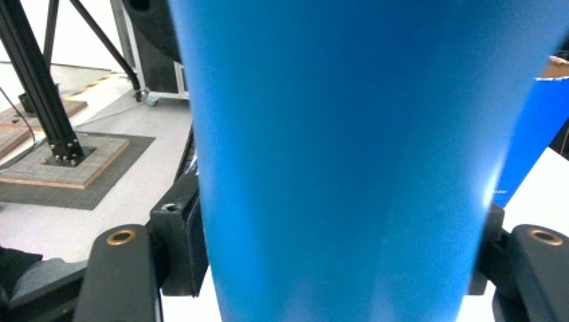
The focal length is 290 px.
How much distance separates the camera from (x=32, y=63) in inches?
48.07

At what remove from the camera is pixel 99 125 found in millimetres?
1844

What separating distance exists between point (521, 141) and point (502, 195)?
0.236ft

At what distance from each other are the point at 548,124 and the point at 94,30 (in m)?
2.391

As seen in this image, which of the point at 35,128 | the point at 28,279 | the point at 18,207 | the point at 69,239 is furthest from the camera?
the point at 35,128

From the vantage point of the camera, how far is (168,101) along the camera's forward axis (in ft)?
7.214

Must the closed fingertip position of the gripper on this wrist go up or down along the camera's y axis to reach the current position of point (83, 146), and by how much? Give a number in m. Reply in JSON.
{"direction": "up", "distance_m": 0.080}

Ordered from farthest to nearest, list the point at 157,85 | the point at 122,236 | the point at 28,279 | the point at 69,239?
the point at 157,85, the point at 69,239, the point at 28,279, the point at 122,236

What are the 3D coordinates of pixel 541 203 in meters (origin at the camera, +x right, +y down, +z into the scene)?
(0.316, 0.053, 0.355)

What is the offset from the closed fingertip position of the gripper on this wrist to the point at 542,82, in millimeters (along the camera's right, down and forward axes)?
(218, -75, 141)

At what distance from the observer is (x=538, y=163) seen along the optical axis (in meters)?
0.436

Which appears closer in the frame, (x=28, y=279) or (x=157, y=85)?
(x=28, y=279)

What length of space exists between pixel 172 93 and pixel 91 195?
0.967m

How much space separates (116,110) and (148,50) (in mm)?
483

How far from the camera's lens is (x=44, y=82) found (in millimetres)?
1273

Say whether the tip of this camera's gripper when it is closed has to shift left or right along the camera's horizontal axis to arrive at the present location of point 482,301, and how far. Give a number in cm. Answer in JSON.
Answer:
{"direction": "right", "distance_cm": 15.9}

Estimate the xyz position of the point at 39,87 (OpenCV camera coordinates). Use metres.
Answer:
(-1.068, -0.317, 1.264)

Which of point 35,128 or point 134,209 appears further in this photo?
point 35,128

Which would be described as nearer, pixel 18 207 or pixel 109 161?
pixel 18 207

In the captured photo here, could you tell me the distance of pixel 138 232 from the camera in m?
0.072

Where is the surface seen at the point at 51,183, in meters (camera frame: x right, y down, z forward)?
(-1.068, 0.105, 1.330)

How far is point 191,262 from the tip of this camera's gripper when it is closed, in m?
0.052

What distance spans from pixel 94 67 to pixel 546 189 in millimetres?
3319

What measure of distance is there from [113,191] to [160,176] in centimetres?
21.3

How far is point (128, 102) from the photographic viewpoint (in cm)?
214.0

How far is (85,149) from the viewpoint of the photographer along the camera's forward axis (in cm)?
156.1

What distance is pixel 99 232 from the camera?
3.724 feet
